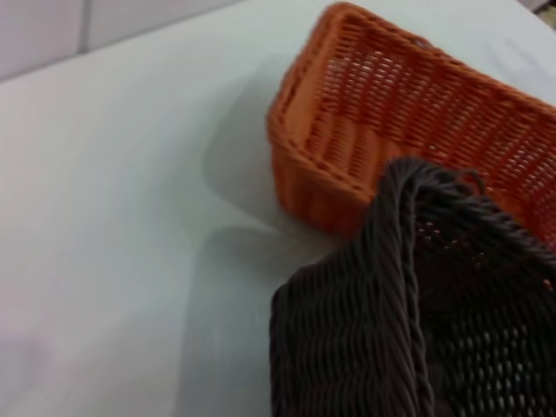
the point at (476, 112) camera range (cm) = 52.7
depth of the point at (86, 109) (cm) = 46.2
the point at (86, 109) ↔ the point at (45, 123) distance (cm) = 3.8
the point at (504, 128) z-depth (cm) = 52.7
deeper object, the point at (350, 86) vs the point at (45, 123) = point at (350, 86)
depth of the point at (66, 248) (cm) = 38.7
